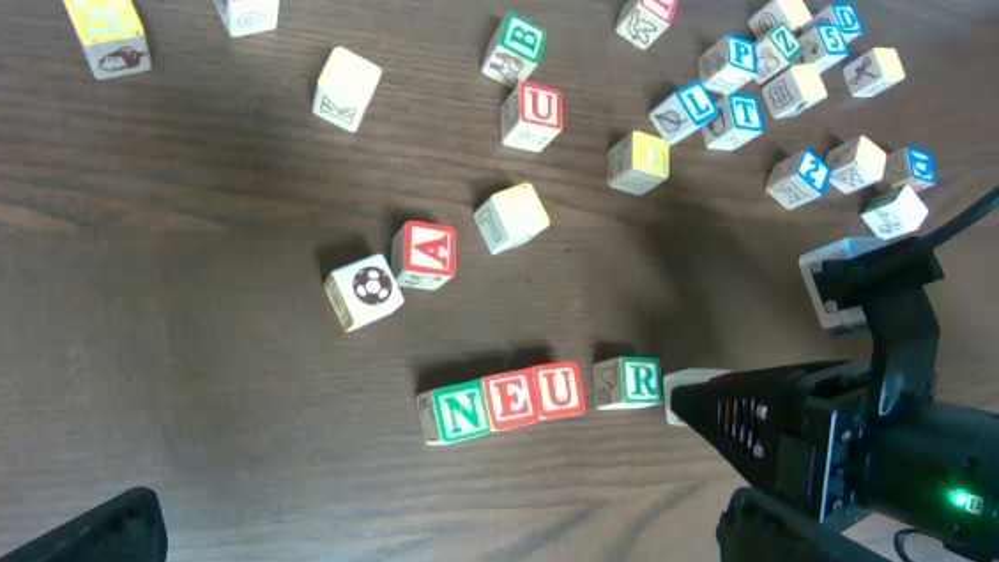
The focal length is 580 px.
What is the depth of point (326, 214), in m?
0.336
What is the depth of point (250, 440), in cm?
29.6
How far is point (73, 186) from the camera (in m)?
0.294
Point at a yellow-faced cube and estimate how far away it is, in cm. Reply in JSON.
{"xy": [639, 152], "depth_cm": 38.5}
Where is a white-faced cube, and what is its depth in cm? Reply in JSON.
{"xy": [738, 126], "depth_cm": 42.4}
